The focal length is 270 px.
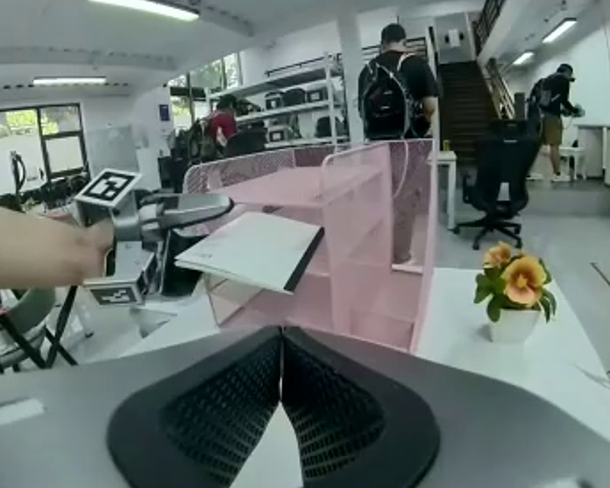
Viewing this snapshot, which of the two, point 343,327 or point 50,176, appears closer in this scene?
point 343,327

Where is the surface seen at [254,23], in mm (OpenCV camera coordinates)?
(-727, -3271, 3168)

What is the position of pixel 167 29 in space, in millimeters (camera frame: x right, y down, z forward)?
(-1959, -3006, 2795)

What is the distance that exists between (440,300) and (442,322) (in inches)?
2.54

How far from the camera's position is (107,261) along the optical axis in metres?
0.241

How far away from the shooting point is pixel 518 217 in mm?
2663

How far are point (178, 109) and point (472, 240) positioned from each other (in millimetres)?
6236

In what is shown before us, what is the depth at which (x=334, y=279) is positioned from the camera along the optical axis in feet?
1.033

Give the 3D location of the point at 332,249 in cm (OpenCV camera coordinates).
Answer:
(3.1, 0.6, 30.1)

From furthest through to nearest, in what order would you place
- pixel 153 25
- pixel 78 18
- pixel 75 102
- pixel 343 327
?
pixel 75 102 > pixel 153 25 > pixel 78 18 > pixel 343 327

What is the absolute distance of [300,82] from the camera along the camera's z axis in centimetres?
309.8

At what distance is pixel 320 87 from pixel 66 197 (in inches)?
184.80

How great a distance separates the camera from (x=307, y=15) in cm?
285.6

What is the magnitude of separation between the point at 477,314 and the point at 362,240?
0.829ft

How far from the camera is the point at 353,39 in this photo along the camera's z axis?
8.996 ft

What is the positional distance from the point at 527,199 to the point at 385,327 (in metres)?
2.308

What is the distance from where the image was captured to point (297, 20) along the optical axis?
2.950 metres

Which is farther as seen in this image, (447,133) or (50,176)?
(447,133)

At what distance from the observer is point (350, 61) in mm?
2878

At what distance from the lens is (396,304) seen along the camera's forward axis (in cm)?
50.1

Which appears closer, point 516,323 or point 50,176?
point 516,323

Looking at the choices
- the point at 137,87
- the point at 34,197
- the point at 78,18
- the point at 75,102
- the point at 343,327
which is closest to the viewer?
the point at 343,327

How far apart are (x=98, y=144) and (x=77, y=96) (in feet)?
3.871
